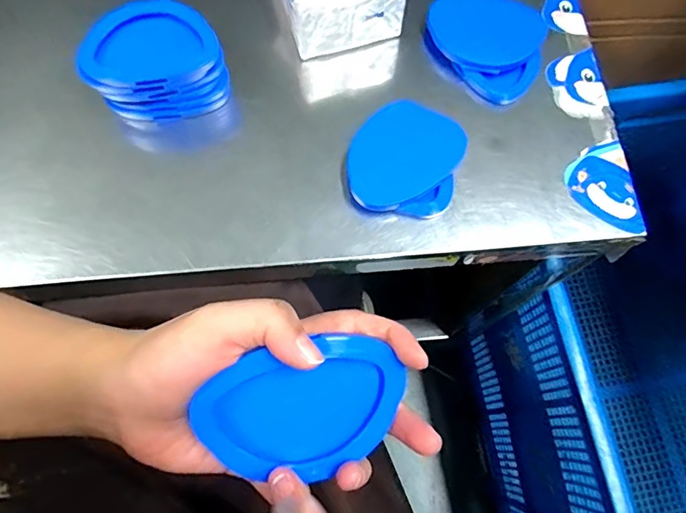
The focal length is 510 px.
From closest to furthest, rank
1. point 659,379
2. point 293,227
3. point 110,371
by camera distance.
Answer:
point 110,371 < point 293,227 < point 659,379

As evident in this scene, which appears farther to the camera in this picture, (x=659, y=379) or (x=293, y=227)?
(x=659, y=379)

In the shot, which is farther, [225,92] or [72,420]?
[225,92]

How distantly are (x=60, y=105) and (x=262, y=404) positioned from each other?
12.59 inches

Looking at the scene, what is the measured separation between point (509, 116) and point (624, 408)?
2.801ft

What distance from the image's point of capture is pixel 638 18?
2.185ft

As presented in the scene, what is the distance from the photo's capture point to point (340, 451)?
24.4 centimetres

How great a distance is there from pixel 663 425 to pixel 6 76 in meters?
1.19

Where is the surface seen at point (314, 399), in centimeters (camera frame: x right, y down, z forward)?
(-1.3, 6.7, 24.0)

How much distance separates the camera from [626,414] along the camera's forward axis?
1023mm

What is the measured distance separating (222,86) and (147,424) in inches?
10.66

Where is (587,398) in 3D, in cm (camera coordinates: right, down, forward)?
(27.6, 16.1, 57.4)

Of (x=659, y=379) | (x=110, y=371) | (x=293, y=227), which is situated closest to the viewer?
(x=110, y=371)

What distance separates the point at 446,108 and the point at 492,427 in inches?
30.36

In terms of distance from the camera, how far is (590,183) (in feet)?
1.29

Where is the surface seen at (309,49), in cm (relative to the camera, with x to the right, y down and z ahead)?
(-2.7, -17.0, 41.8)

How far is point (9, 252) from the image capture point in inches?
14.52

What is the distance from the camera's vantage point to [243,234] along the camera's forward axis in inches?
14.98

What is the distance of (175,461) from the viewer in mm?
237

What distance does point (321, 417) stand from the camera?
9.51 inches

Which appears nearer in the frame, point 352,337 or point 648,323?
point 352,337

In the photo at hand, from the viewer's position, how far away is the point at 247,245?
0.38 m

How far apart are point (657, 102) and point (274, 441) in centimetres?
73.6
